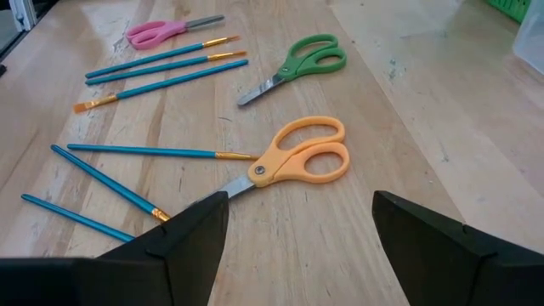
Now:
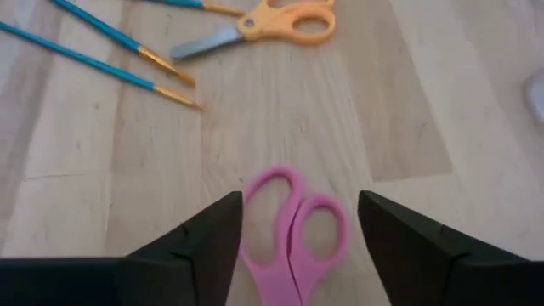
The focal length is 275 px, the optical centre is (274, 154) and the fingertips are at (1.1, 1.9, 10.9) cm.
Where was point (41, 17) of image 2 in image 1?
[70, 187]
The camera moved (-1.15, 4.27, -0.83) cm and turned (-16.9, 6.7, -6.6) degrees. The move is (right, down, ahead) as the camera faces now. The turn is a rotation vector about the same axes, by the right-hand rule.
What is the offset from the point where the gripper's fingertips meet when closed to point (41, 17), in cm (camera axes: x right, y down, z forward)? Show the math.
In image 1: (70, 187)
Lens distortion: small
Without the rotation = (70, 187) rotated by (16.9, -6.7, 6.6) degrees = (12, 75)
Disparity in y = 75 − 17 = 58 px
Pixels from centre = 75 − 154 = -79 px
Depth = (focal length × move down − pixels from centre × move ahead) / disparity = (275 × 4.27 − (-79) × (-0.83)) / 58 = (1174.25 − 65.57) / 58 = 1108.68 / 58 = 19.1 cm
Right of the camera ≈ -16.4 cm
Down from the camera ≈ -9.7 cm
Offset = (right, down, depth) − fingertips = (-16.4, -9.7, 19.1) − (1.1, 1.9, 10.9) = (-17.5, -11.6, 8.2) cm
Is that point where the fingertips would close? no
